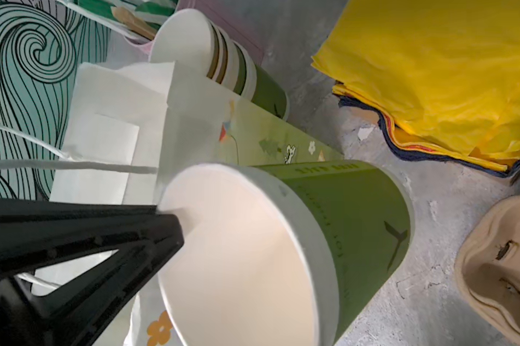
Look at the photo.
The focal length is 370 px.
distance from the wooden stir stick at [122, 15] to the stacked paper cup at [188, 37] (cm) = 6.2
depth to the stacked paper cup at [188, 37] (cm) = 36.7
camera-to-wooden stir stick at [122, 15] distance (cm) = 35.1
